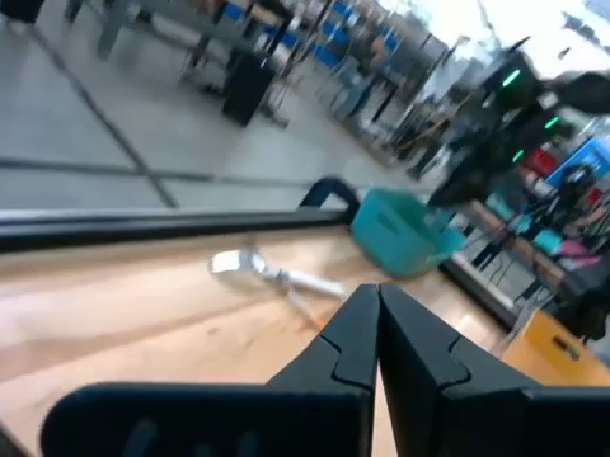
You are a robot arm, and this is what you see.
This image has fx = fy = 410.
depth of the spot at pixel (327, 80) ~4.65 metres.
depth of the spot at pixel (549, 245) ~1.80 metres.
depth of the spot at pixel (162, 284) ~0.35 metres.
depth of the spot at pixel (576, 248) ~1.86 metres.
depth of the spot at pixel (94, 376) ~0.26 metres.
